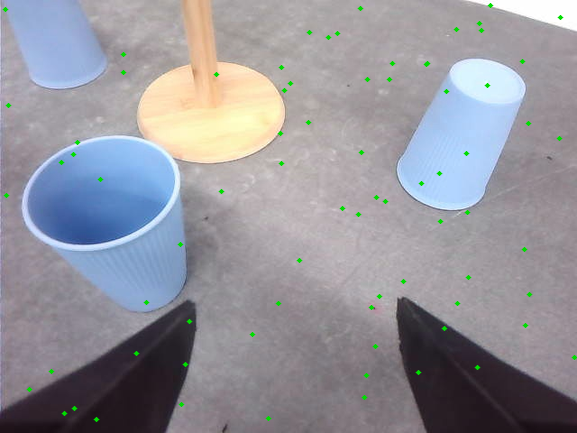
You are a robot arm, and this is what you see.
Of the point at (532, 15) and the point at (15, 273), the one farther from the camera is the point at (532, 15).
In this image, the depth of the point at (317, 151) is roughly forty-one centimetres.
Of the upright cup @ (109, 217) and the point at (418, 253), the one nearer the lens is the upright cup @ (109, 217).
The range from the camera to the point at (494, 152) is thirty-three centimetres.
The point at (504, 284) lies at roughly thirty-three centimetres from the camera.
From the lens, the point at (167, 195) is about twenty-seven centimetres away.
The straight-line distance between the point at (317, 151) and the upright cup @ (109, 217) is twenty-one centimetres.
